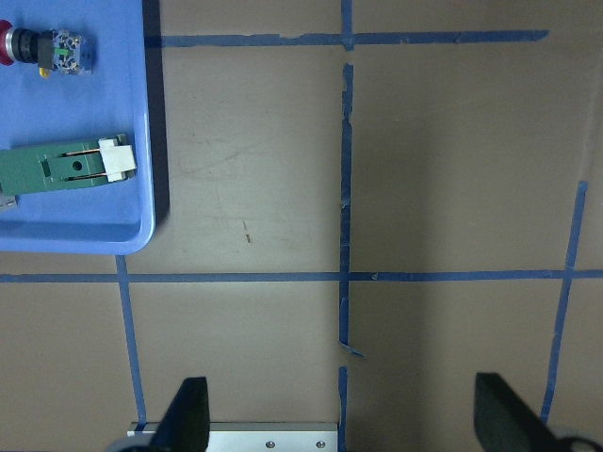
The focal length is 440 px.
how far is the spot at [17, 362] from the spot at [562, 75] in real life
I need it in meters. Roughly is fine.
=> ~0.66 m
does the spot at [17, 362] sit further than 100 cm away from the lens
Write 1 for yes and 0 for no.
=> 0
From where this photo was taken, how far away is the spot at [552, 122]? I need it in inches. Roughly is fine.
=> ~17 in
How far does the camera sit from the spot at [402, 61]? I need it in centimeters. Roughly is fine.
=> ~41 cm
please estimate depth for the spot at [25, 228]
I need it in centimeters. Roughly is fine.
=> ~45 cm
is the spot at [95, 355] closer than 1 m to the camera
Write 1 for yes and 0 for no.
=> 1
